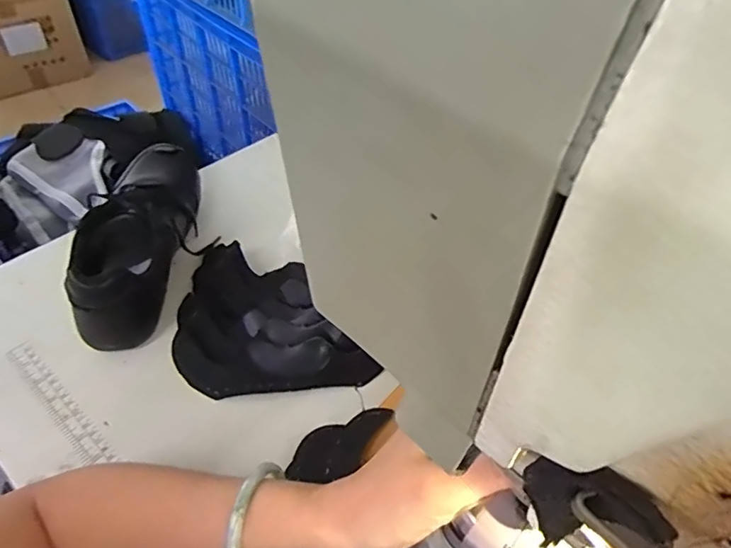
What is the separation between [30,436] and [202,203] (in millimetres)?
312

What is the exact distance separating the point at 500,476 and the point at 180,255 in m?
0.43

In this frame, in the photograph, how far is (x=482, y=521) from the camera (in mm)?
240

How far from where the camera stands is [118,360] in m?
0.50

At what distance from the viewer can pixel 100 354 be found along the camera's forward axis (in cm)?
50.1

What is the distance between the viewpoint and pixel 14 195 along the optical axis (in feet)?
3.92

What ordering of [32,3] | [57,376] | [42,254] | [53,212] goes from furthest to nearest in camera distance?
1. [32,3]
2. [53,212]
3. [42,254]
4. [57,376]

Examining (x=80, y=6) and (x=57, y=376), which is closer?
(x=57, y=376)

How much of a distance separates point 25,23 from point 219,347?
254.2 cm

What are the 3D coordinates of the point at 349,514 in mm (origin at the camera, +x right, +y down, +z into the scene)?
(-8, 116, 254)

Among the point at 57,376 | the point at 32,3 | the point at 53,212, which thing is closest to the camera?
the point at 57,376

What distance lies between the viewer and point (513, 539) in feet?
0.76

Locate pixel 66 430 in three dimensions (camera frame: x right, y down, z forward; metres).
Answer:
(-0.258, 0.136, 0.455)

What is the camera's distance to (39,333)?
517mm

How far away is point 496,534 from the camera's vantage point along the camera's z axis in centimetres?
23.6

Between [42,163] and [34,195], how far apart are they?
78mm

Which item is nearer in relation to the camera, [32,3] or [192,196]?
[192,196]

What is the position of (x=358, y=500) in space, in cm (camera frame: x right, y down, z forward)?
(-0.3, 11.0, 25.4)

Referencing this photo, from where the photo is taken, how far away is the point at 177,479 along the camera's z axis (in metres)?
0.33

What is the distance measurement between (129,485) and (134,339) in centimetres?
20.2

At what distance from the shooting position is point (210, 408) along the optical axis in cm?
47.9

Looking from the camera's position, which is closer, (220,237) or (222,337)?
(222,337)

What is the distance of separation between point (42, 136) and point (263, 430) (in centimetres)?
110.3
